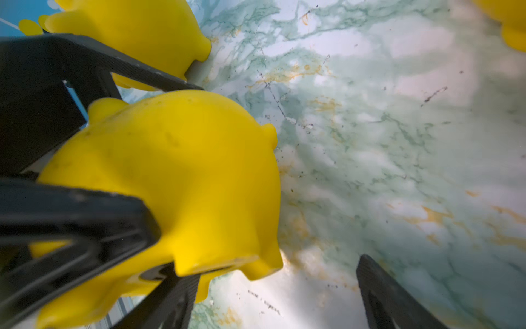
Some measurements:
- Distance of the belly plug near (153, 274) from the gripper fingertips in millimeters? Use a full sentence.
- The belly plug near (153, 274) sits 54 millimetres from the gripper's fingertips.
